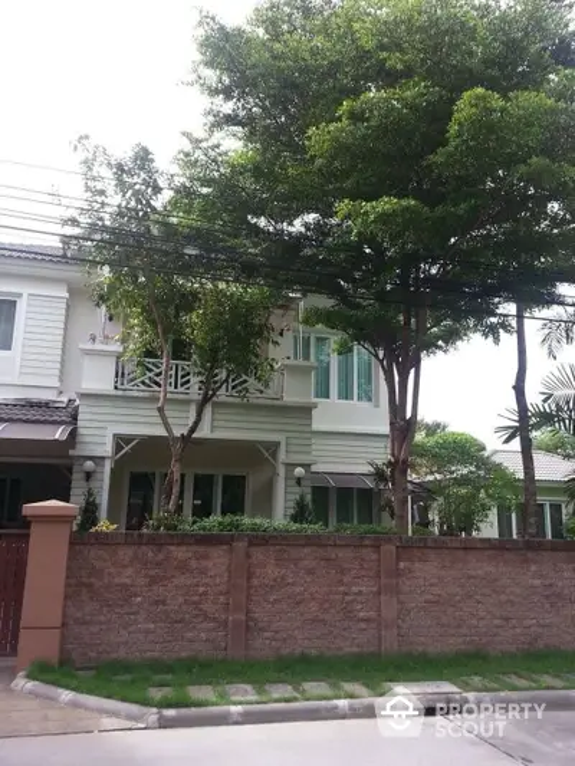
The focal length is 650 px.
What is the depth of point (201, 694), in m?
6.598
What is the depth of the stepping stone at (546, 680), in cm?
752.0
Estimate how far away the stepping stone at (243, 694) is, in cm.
664.1
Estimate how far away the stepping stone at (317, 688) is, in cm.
686.5
